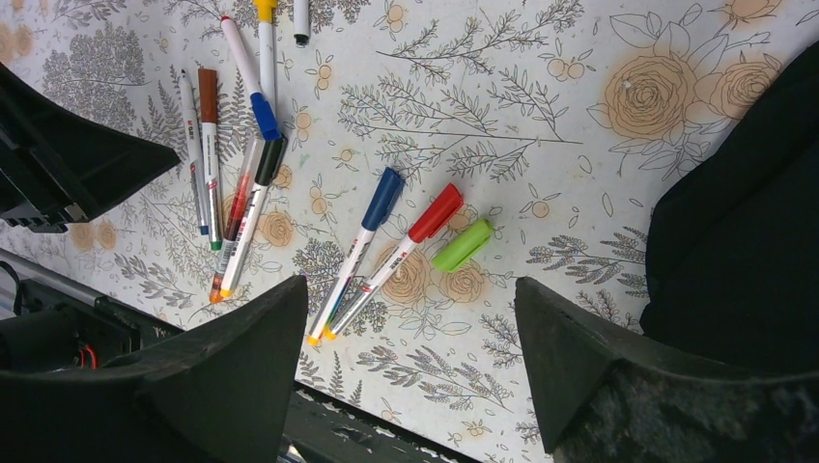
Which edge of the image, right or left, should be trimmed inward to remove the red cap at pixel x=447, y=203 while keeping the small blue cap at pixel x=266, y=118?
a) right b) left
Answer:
a)
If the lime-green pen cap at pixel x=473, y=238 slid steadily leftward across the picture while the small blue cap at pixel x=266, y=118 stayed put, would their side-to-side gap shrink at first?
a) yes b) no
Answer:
a)
